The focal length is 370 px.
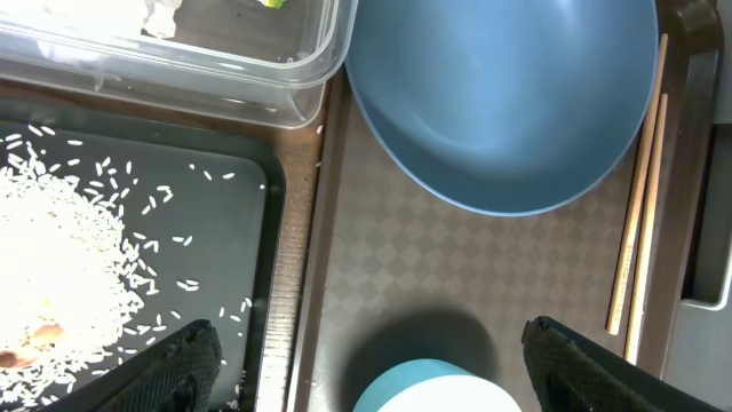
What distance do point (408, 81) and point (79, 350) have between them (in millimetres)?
255

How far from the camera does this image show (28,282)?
20.2 centimetres

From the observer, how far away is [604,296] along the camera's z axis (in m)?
0.300

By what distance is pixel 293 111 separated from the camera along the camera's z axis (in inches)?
8.97

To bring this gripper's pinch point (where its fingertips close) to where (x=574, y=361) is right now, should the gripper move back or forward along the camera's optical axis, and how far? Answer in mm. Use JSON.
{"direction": "back", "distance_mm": 23}

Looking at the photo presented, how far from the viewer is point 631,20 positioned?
238 millimetres

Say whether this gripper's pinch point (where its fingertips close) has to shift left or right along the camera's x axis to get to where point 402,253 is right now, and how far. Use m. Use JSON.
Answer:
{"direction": "right", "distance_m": 0.024}

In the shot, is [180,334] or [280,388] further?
[280,388]

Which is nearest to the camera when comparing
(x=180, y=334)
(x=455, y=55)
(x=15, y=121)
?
(x=180, y=334)

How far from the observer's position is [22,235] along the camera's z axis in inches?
7.86

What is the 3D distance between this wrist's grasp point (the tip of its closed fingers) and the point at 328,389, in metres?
0.179

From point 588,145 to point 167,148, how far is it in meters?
0.266

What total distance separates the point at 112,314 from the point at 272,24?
0.640 feet

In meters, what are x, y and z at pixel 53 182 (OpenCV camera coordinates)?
(-0.173, -0.013, 0.201)

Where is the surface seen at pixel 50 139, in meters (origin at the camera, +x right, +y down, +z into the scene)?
(-0.173, -0.037, 0.200)

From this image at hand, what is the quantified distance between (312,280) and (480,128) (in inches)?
6.11

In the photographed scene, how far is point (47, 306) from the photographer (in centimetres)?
20.5

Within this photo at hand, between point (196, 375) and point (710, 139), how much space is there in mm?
408

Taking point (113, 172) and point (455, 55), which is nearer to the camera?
point (113, 172)

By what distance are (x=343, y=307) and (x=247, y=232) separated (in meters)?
0.079

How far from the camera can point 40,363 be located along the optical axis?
20.6 cm

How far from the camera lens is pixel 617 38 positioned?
24.5cm

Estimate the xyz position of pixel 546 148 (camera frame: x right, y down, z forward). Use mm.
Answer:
(125, -41, 261)

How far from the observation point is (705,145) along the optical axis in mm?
306

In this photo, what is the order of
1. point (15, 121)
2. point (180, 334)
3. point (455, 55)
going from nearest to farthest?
point (180, 334), point (15, 121), point (455, 55)

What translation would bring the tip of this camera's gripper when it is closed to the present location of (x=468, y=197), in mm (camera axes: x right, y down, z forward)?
(60, -39, 126)

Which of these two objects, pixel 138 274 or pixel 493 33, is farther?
pixel 493 33
